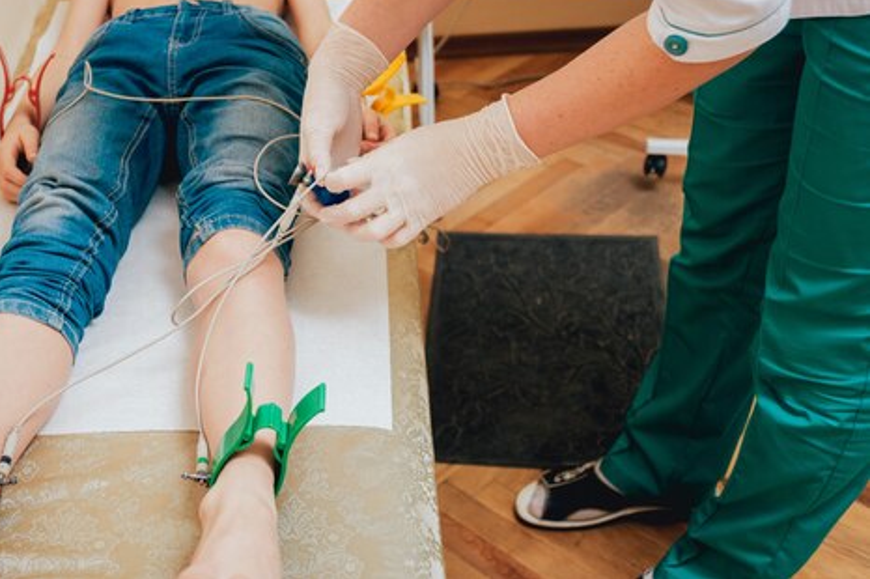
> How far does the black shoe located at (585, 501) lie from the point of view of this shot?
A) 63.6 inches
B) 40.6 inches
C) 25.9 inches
A
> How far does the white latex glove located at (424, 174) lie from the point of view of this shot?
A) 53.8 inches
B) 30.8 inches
A
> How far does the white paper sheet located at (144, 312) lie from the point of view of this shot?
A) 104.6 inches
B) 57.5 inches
B
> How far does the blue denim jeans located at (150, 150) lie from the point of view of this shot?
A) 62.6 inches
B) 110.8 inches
A
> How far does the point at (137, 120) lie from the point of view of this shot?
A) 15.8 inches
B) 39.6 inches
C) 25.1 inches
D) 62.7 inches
D
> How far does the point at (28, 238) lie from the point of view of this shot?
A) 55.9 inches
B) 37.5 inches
A
